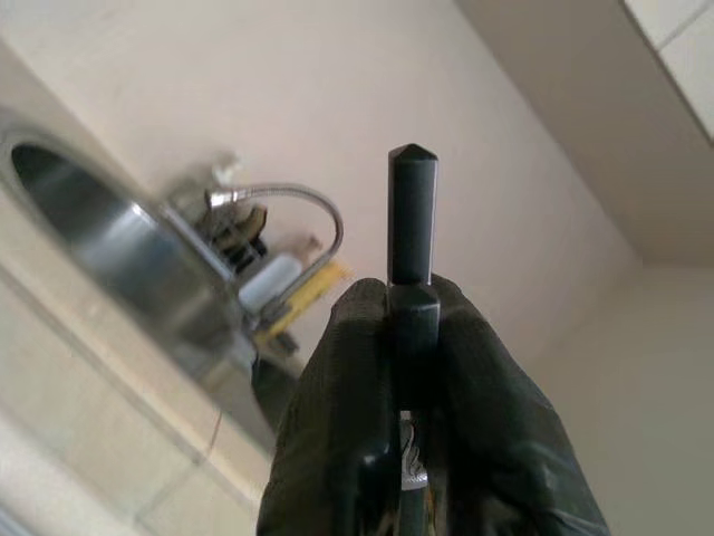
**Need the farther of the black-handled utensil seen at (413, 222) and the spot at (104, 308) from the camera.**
The farther one is the spot at (104, 308).

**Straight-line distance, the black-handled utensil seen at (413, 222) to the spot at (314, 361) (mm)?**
Close to 28 millimetres.

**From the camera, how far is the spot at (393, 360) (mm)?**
About 71 millimetres.

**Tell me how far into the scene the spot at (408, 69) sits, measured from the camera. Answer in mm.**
It's roughly 899 millimetres from the lens.

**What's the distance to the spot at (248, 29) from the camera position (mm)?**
The spot at (248, 29) sits about 851 millimetres away.

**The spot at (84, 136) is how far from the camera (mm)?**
It's roughly 771 millimetres from the lens.

